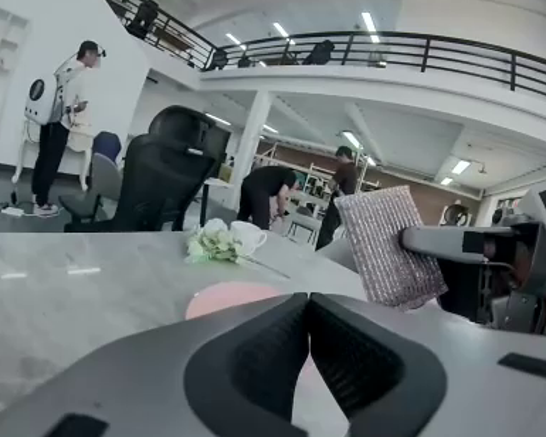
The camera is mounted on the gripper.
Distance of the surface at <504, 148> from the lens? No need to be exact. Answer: 209cm
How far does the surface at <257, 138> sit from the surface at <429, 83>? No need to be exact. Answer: 284cm
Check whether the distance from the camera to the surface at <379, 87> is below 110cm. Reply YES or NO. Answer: NO
